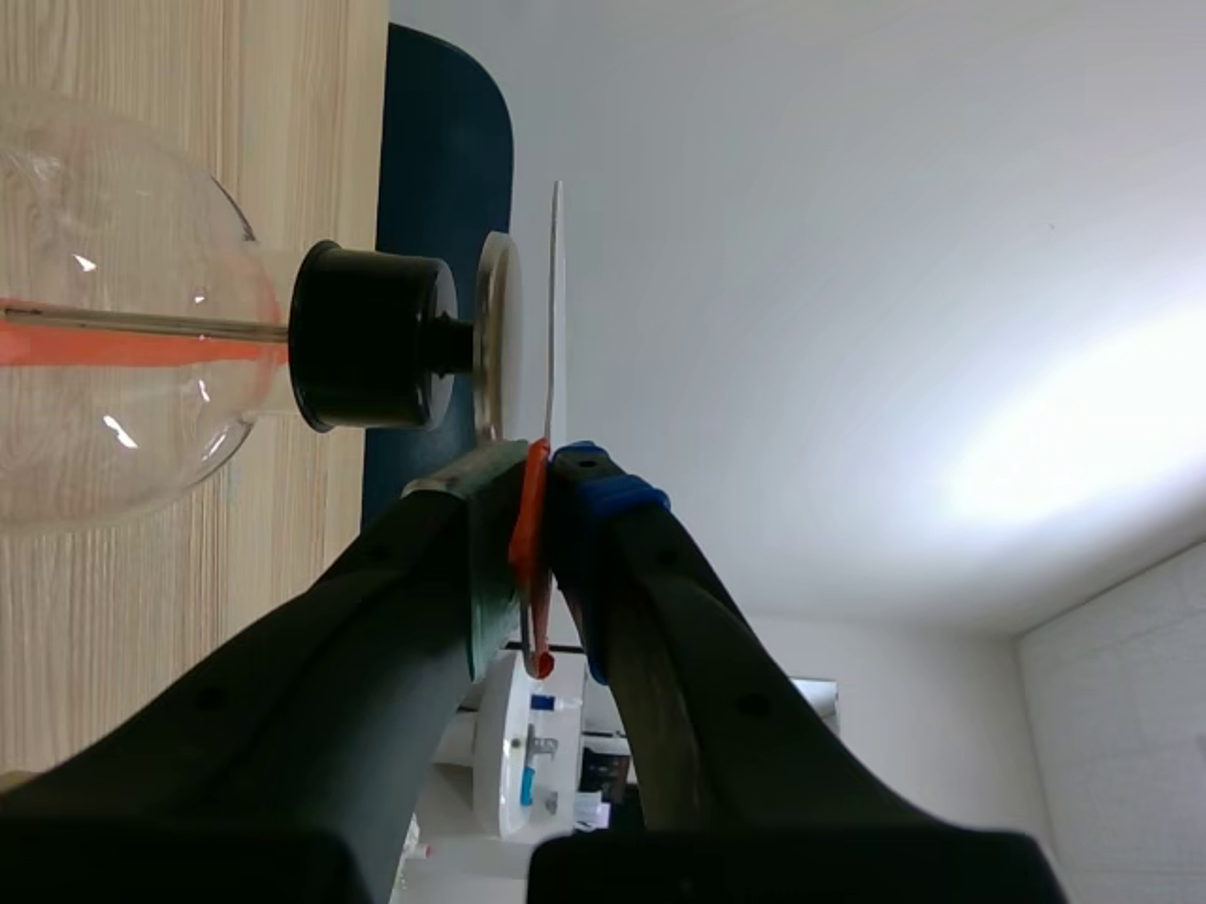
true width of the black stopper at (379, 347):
3.5 centimetres
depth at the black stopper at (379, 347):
13.8 centimetres
